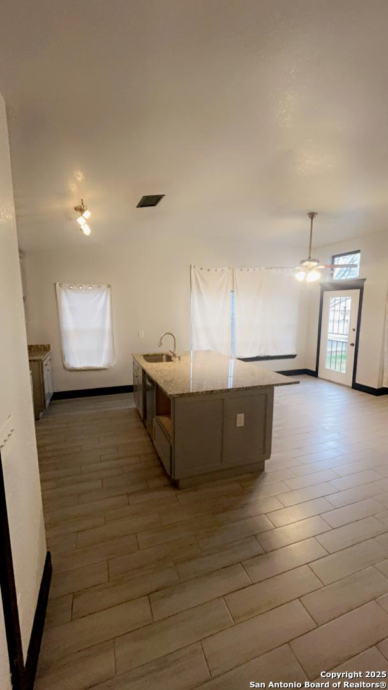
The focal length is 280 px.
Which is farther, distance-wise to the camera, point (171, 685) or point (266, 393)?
point (266, 393)

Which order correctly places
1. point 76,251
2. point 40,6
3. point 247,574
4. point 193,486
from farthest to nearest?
point 76,251 → point 193,486 → point 247,574 → point 40,6

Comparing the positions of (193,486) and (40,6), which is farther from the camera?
(193,486)

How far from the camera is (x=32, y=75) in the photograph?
1.18 metres

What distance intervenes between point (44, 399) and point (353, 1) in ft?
14.7

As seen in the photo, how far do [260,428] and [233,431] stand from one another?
0.89 feet

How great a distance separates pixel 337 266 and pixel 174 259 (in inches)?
108

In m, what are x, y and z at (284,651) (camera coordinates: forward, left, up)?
(1.28, -0.41, -1.38)

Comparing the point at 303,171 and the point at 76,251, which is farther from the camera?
the point at 76,251

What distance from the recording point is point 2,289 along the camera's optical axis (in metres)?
1.14

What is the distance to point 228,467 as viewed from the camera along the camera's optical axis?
101 inches

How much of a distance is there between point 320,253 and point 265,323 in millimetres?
1945

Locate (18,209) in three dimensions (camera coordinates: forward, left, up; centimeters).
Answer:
(259, 160, 123)

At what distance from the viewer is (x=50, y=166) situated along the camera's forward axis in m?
1.95

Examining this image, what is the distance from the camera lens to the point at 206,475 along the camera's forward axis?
8.23 feet

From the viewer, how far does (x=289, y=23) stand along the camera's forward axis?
1152 millimetres

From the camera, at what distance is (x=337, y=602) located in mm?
1503

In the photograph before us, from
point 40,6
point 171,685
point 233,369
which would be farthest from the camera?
point 233,369

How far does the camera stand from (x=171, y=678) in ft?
3.91

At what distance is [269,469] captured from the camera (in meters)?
2.73

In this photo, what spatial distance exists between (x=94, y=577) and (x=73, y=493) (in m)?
0.85

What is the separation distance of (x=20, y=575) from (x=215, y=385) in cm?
165

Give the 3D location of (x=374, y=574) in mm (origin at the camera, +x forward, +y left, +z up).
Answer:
(1668, -1059, -1339)
